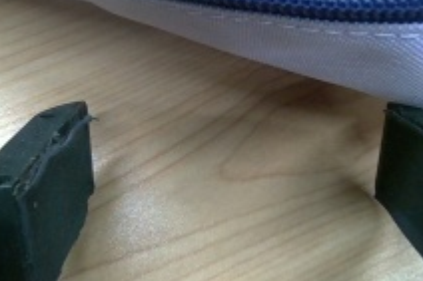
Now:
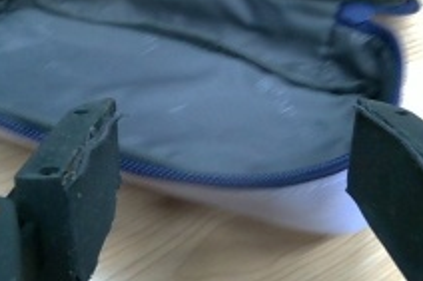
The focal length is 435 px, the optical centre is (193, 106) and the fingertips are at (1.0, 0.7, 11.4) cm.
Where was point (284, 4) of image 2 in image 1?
out of view
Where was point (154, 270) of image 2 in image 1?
[191, 163]
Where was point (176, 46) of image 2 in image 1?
out of view
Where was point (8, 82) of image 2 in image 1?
out of view
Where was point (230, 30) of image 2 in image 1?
out of view
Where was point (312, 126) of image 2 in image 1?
out of view
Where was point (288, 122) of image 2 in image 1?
out of view
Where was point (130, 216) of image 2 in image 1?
[157, 89]
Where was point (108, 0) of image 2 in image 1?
out of view
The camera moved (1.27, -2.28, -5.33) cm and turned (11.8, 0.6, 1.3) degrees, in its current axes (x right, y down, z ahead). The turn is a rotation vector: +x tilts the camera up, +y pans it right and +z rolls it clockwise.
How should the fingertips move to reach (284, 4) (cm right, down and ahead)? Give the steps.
Same point in image 1: out of view, so can't triangulate
Depth by eye ≈ 21.9 cm
Right of the camera = (x − centre x) × depth / focal length = (284 − 193) × 21.9 / 435 = 4.6 cm
Down from the camera = (y − centre y) × depth / focal length = (4 − 106) × 21.9 / 435 = -5.1 cm
Offset = (right, down, depth) − fingertips = (4.6, -5.1, 21.9) − (1.0, 0.7, 11.4) = (3.6, -5.8, 10.5) cm
Is that point where the fingertips would close? no
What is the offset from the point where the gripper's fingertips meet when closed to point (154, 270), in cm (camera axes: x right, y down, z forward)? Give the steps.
Same point in image 1: (191, 163)
Lens distortion: small
Without the rotation = (191, 163) rotated by (-11.8, -0.6, -1.3) degrees = (189, 258)
Disparity in x = 189 − 154 = 35 px
Pixels from centre = 189 − 193 = -4 px
Depth = (focal length × move right − pixels from centre × move ahead) / disparity = (435 × 1.27 − (-4) × (-5.33)) / 35 = (552.45 − 21.32) / 35 = 531.13 / 35 = 15.2 cm
Right of the camera = (x − centre x) × depth / focal length = (154 − 193) × 15.2 / 435 = -1.4 cm
Down from the camera = (y − centre y) × depth / focal length = (270 − 106) × 15.2 / 435 = 5.7 cm
Offset = (right, down, depth) − fingertips = (-1.4, 5.7, 15.2) − (1.0, 0.7, 11.4) = (-2.4, 5.0, 3.8) cm
Is that point where the fingertips would close? no
